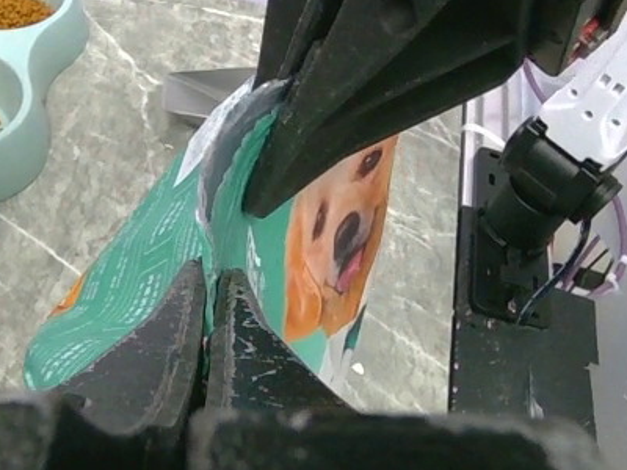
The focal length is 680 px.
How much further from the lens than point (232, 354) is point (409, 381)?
446 millimeters
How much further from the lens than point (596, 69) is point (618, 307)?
156 millimeters
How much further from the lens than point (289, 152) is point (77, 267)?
362 millimeters
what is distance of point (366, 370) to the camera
534 millimeters
